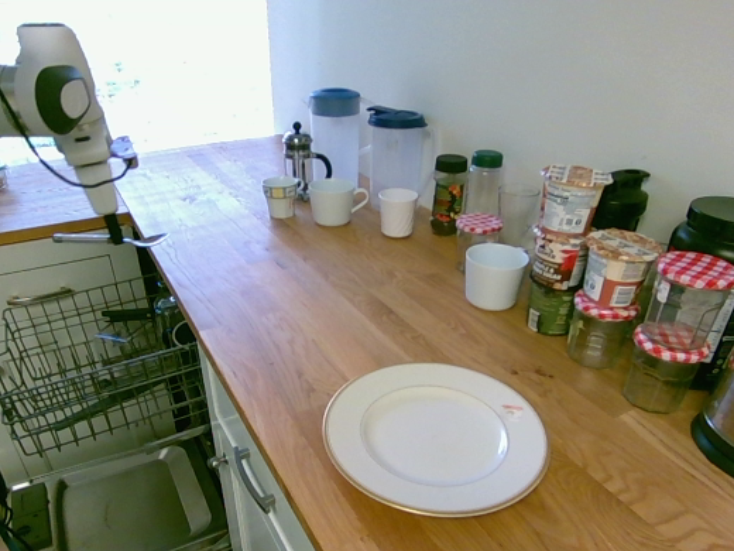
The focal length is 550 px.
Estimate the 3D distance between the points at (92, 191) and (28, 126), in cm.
12.5
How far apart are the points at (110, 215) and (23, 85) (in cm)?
26.8
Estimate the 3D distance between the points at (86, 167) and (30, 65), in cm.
15.0
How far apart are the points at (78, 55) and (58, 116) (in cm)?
12.4
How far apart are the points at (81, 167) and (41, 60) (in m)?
0.149
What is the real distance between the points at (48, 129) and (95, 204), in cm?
13.3
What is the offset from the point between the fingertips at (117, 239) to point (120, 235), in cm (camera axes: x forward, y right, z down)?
-1.4, 1.1, -0.5
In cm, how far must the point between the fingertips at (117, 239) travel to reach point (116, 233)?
2.1
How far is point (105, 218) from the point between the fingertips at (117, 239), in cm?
5.7
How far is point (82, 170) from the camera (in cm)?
82.2
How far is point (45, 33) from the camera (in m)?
0.742
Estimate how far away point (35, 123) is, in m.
0.726
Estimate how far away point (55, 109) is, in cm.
72.5
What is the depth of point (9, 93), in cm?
70.5
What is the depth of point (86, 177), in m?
0.824
